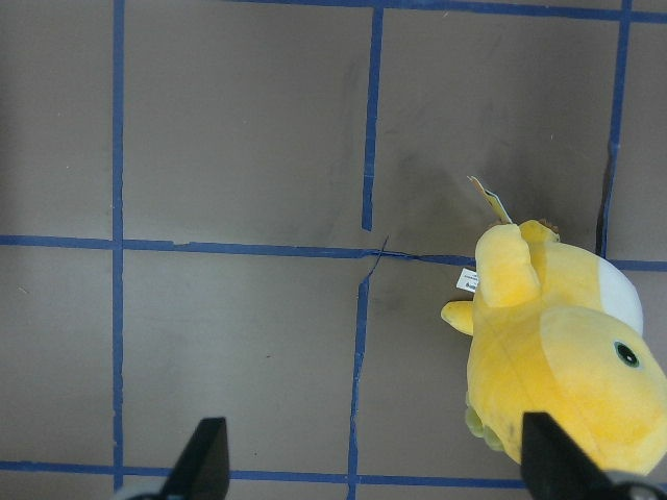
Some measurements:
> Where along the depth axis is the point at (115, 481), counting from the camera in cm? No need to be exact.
around 50 cm
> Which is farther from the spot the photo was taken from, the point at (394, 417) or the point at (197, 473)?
the point at (394, 417)
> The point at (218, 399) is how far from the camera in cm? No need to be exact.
around 49 cm
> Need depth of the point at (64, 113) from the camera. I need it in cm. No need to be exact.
around 46 cm
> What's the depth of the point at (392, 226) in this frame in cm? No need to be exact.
around 47 cm
